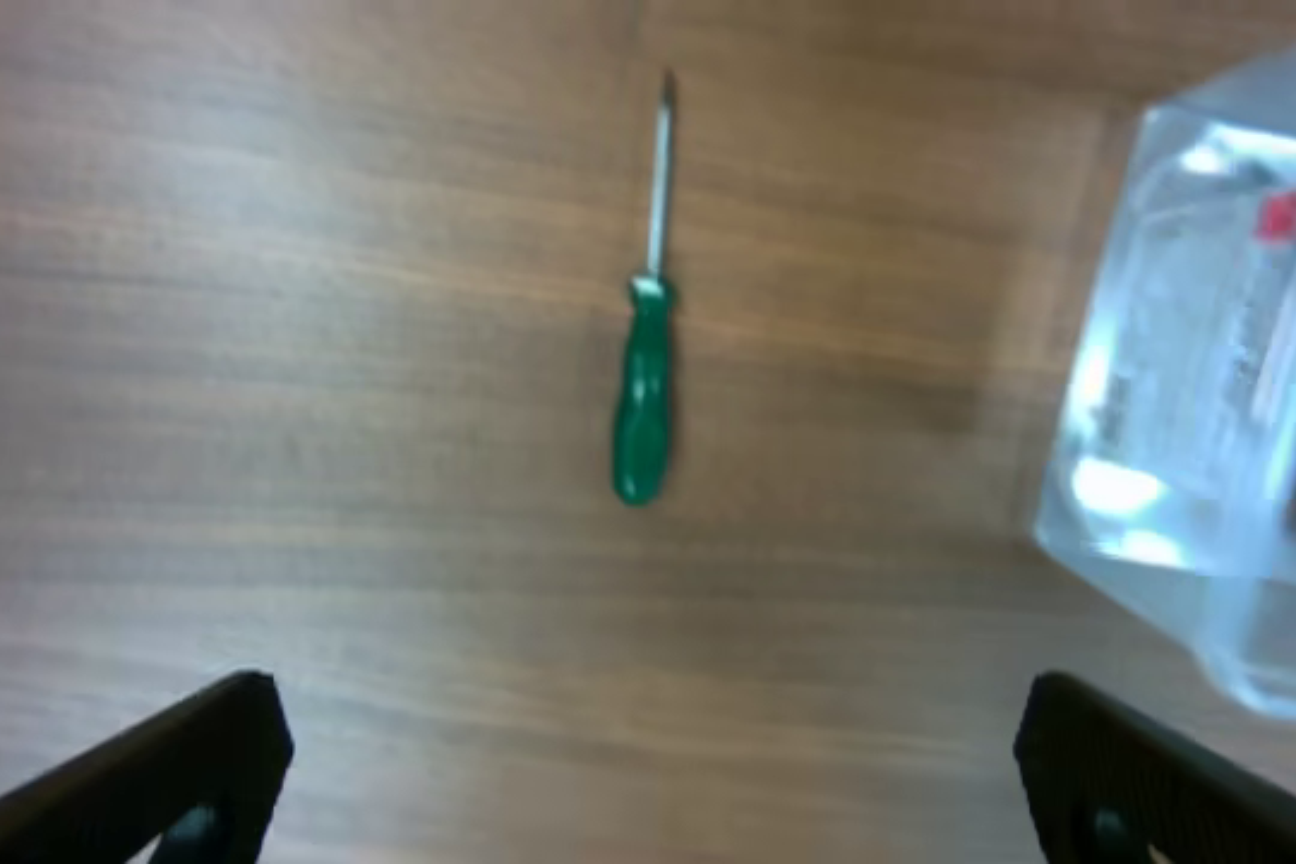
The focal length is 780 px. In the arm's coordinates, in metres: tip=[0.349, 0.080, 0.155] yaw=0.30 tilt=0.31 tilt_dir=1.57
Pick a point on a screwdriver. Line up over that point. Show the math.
Screwdriver: at (644, 416)
Going straight down, the gripper lands at: (609, 463)
Offset right in the picture ≈ 0.011 m
Offset up in the picture ≈ 0.015 m
Picture right, in the arm's axes = (cos(yaw), sin(yaw)) = (cos(0.30), sin(0.30)) = (0.955, 0.296)
Picture up, in the arm's axes = (-sin(yaw), cos(yaw)) = (-0.296, 0.955)
Move = offset right × picture right + offset up × picture up = 0.011 × (0.955, 0.296) + 0.015 × (-0.296, 0.955) = (0.006, 0.018) m
Goal = tip + move = (0.349, 0.080) + (0.006, 0.018) = (0.355, 0.098) m
Distance to move = √(0.006² + 0.018²) = 0.019 m
Already lined up (within 0.02 m)? 0.019 < 0.02, so yes
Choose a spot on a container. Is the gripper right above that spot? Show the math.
Container: at (1198, 531)
Going straight down, the gripper lands at: (609, 463)
Offset right in the picture ≈ 0.149 m
Offset up in the picture ≈ -0.006 m
Picture right, in the arm's axes = (cos(yaw), sin(yaw)) = (cos(0.30), sin(0.30)) = (0.955, 0.296)
Picture up, in the arm's axes = (-sin(yaw), cos(yaw)) = (-0.296, 0.955)
Move = offset right × picture right + offset up × picture up = 0.149 × (0.955, 0.296) + (-0.006) × (-0.296, 0.955) = (0.144, 0.038) m
Goal = tip + move = (0.349, 0.080) + (0.144, 0.038) = (0.493, 0.118) m
Distance to move = √(0.144² + 0.038²) = 0.149 m
Lined up (within 0.02 m)? 0.149 ≥ 0.02, so no
